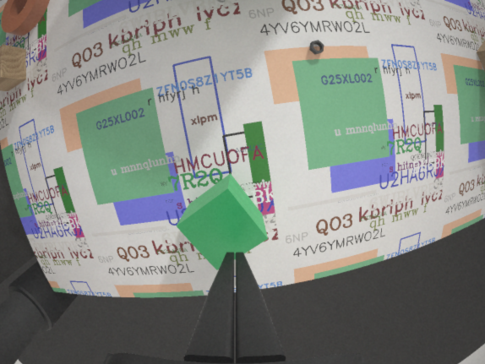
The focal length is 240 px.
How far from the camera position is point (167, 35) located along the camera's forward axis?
148mm

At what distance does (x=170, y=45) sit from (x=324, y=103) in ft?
0.41

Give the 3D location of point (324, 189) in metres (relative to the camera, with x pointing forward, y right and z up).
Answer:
(0.180, 0.065, -0.005)

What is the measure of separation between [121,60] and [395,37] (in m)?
0.23

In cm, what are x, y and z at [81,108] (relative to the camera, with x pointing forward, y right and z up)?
(15.9, -13.5, 6.2)

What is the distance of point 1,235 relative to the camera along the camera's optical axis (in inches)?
10.27

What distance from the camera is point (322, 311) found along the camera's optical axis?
1.32 m

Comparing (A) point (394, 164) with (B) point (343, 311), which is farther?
(B) point (343, 311)

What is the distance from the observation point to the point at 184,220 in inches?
5.52

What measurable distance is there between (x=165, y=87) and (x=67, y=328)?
2419 millimetres

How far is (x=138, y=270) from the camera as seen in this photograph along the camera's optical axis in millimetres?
198

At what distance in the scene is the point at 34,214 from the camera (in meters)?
0.18

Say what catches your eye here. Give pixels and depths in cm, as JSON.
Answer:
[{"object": "block", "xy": [223, 222], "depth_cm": 14.1}, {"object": "cube", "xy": [5, 69], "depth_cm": 11.7}, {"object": "nut", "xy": [319, 44], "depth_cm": 14.9}]

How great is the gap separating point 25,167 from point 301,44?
28.4 cm

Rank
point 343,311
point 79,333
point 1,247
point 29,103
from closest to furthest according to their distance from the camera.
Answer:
point 29,103 < point 1,247 < point 343,311 < point 79,333

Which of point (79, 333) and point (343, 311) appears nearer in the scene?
point (343, 311)

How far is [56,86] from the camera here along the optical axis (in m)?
0.15

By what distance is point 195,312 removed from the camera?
1.30 metres
